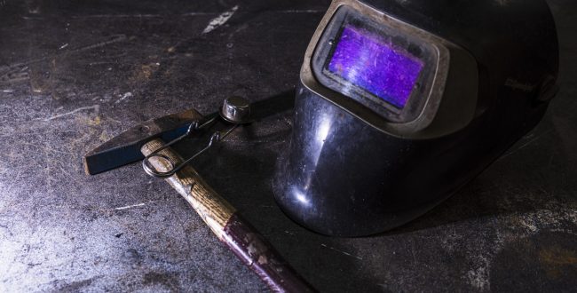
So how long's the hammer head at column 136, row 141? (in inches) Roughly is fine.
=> around 5in
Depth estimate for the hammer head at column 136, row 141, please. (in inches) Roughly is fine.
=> That's 32in.
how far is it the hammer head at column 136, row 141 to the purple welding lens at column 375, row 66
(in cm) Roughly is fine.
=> Straight line: 25cm.
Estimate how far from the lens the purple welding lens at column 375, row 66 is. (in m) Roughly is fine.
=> Somewhere near 0.73m.
